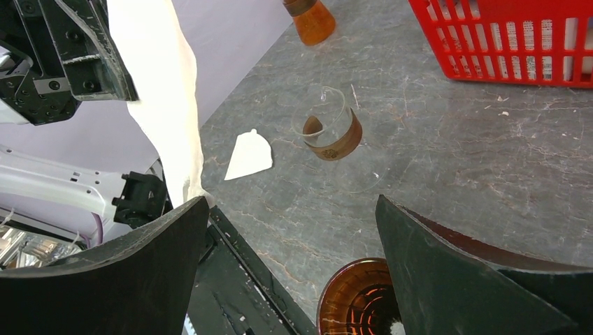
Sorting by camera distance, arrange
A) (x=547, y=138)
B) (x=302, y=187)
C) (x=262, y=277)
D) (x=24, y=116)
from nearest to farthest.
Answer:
1. (x=24, y=116)
2. (x=547, y=138)
3. (x=262, y=277)
4. (x=302, y=187)

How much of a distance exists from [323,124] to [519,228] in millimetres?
248

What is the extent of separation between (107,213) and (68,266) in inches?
18.28

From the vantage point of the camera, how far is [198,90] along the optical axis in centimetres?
79.6

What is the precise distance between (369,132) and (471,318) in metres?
0.419

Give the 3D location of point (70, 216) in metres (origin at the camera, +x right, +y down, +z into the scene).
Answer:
(-0.555, 0.120, 0.735)

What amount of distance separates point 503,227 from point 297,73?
1.626 ft

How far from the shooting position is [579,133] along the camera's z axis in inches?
12.51

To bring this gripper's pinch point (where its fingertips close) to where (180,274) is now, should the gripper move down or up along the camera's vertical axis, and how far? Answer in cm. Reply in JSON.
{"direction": "down", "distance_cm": 2.3}

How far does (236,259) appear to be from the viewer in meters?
0.483

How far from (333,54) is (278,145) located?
234 mm

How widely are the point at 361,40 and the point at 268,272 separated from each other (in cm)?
47.7

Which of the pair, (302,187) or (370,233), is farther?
(302,187)

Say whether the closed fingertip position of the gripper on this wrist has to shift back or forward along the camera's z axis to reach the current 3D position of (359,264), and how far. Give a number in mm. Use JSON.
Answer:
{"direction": "forward", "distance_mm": 139}

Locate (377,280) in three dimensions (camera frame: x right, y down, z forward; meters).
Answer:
(0.081, 0.111, 0.296)

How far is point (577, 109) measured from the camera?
33.0cm

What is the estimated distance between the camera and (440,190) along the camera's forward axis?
366mm

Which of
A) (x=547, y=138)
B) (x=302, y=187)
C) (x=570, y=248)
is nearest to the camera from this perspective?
(x=570, y=248)

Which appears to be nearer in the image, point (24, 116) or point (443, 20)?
point (24, 116)

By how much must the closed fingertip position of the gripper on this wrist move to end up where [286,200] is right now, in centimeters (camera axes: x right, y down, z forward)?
(-1.3, 3.5, 34.2)

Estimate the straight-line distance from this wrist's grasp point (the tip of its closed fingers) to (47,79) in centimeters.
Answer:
19.5

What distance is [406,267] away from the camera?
10.9cm

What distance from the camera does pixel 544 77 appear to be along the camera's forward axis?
0.342m

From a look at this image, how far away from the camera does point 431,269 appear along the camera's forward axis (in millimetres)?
89

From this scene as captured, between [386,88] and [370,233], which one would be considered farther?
[386,88]

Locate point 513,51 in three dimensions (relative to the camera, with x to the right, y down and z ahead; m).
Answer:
(0.243, -0.130, 0.332)

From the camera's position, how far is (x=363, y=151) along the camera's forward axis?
45.9 cm
